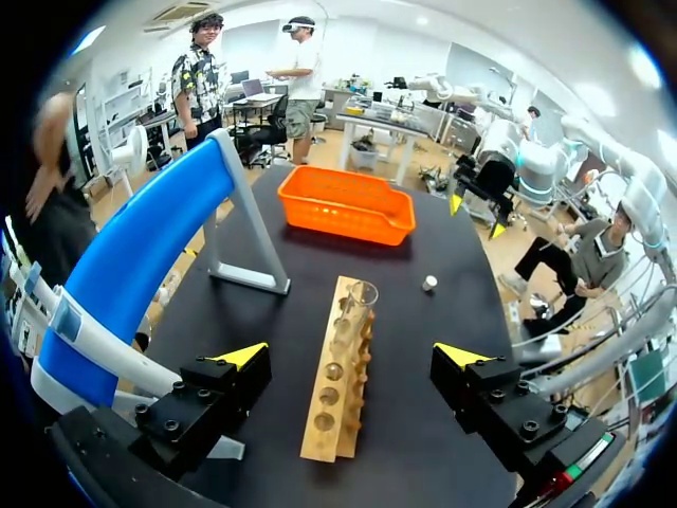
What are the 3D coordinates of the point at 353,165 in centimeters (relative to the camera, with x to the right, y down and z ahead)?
(5.8, -114.3, 241.6)

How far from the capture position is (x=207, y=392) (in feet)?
0.186

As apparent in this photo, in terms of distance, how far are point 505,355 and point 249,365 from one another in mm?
477

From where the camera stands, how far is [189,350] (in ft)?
0.917

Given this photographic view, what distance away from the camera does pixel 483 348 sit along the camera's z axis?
0.362 m

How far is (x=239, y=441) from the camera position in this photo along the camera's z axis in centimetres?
21.1

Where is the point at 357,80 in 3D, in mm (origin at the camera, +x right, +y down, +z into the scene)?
(135, -3061, 2814)

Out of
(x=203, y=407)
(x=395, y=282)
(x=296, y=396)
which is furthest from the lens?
(x=395, y=282)

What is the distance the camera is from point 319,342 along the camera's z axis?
338 millimetres

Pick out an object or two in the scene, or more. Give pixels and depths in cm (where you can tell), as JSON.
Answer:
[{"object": "tube", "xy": [360, 301]}, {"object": "rack", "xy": [335, 385], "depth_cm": 22.1}]

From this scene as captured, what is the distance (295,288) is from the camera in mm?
394

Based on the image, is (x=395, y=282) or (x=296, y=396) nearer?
(x=296, y=396)

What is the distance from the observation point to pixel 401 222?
54.2 centimetres

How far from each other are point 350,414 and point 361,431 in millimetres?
43

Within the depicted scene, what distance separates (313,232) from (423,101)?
449.2cm

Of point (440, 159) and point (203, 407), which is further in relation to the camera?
point (440, 159)

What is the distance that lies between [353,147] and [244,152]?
125.0 centimetres

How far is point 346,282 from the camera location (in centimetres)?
31.6
